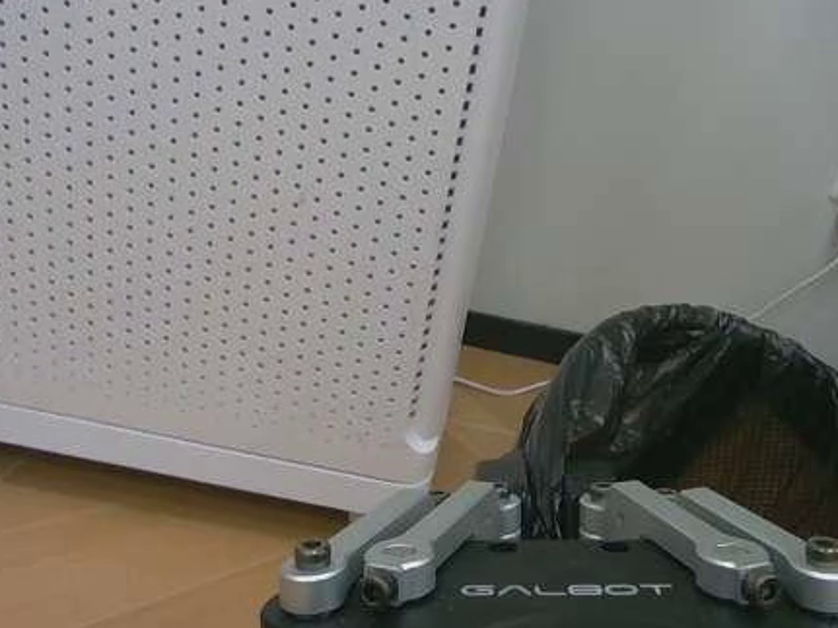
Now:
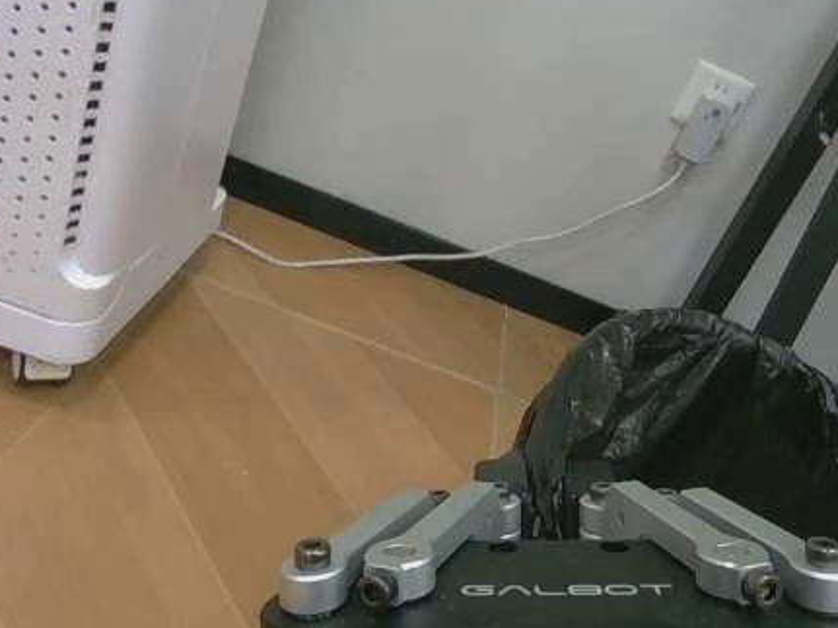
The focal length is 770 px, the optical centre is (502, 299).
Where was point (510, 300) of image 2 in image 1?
hidden
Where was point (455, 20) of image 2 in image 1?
[622, 152]
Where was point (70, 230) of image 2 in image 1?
[412, 406]
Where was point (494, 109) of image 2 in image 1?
[666, 221]
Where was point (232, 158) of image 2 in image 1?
hidden
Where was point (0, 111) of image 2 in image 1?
[359, 321]
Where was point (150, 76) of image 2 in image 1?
[468, 270]
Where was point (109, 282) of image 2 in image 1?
[436, 443]
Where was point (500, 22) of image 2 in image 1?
[662, 146]
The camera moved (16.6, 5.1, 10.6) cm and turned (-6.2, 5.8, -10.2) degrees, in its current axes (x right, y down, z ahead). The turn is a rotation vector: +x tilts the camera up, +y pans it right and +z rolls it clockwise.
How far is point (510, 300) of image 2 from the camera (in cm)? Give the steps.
Match in image 1: hidden, so can't triangulate
Depth by eye ≈ 114.8 cm
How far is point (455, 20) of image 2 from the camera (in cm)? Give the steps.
Match in image 1: (622, 152)
Lens distortion: small
With the camera's turn undone = (622, 152) rotated by (6.2, -5.8, 10.2) degrees = (577, 84)
Shift in x = 577 - 455 = 122 px
Pixels from centre = 577 - 502 = 75 px
Depth = (focal length · move right - pixels from centre · move ahead) / shift = (770 · 16.6 - 75 · 10.6) / 122 = (12782 - 795) / 122 = 11987 / 122 = 98.3 cm
